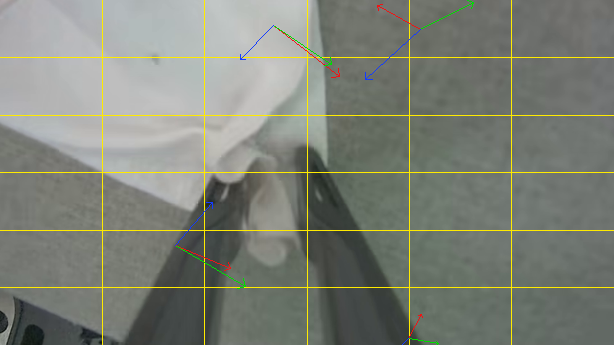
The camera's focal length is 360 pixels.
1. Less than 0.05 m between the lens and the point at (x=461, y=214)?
no
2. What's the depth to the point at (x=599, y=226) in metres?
0.12 m.
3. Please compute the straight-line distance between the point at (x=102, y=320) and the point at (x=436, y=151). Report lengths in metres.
Best guess: 0.13 m.
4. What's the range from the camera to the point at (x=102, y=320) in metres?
I'd say 0.13 m.
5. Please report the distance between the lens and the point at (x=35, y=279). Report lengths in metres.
Estimated at 0.12 m.
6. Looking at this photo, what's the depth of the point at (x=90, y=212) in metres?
Roughly 0.12 m from the viewpoint.
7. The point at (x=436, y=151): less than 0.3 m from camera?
yes
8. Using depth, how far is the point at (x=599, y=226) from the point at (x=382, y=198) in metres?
Best guess: 0.07 m.
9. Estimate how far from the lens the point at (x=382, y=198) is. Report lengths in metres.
Estimated at 0.12 m.
